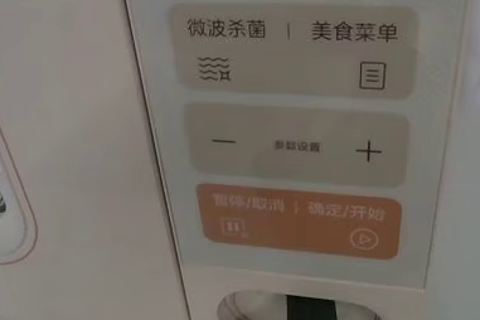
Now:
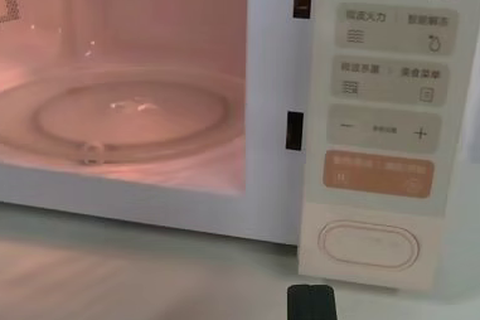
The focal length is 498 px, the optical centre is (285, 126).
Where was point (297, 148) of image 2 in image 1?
hidden
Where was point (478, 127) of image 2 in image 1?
out of view
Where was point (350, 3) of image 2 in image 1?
out of view
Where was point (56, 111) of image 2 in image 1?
out of view
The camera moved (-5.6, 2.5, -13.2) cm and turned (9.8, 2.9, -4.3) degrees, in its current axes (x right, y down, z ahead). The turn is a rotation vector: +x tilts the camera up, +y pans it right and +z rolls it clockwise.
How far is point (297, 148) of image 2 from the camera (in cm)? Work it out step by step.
In image 1: hidden, so can't triangulate
Depth by eye ~ 29.5 cm
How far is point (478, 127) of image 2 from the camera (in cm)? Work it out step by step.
In image 1: out of view, so can't triangulate
Depth by eye ~ 57.2 cm
